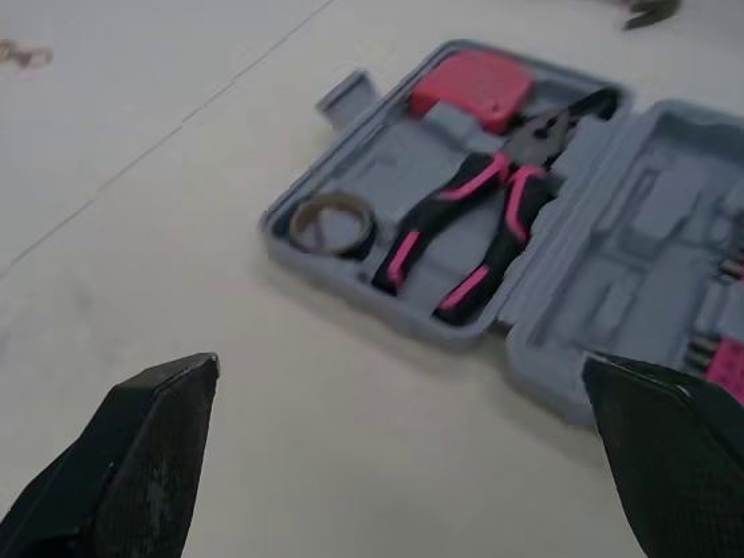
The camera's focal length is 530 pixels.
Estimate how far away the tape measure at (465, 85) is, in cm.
30.9
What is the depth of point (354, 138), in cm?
28.4
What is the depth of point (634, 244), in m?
0.235
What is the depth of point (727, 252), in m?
0.231
